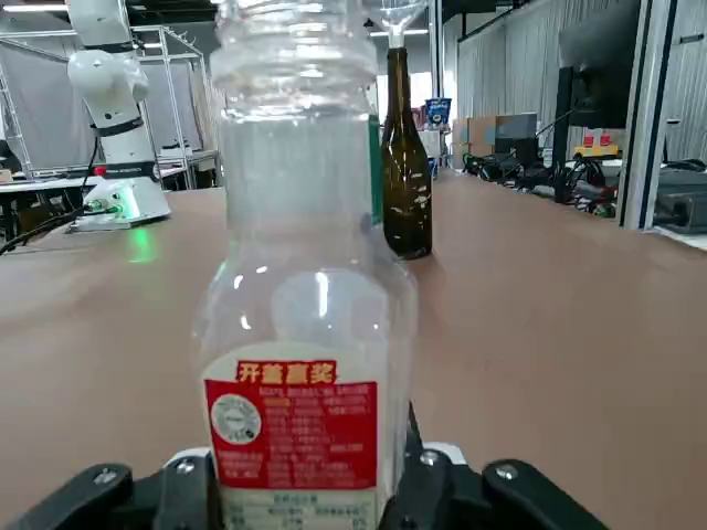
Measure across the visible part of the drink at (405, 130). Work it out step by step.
Physical span ~ 29.4 cm
Endpoints: (403, 47), (409, 258)
Apparent span = sqrt((409 - 403)**2 + (258 - 47)**2) = 211 px
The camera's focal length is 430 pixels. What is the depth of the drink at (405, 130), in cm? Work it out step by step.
Depth = focal length * physical span / apparent span = 430 * 29.4 / 211 = 59.9 cm
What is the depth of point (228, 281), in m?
0.10
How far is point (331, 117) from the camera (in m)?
0.10
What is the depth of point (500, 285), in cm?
52.0
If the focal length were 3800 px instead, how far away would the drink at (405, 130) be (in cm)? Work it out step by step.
Depth = focal length * physical span / apparent span = 3800 * 29.4 / 211 = 529.5 cm
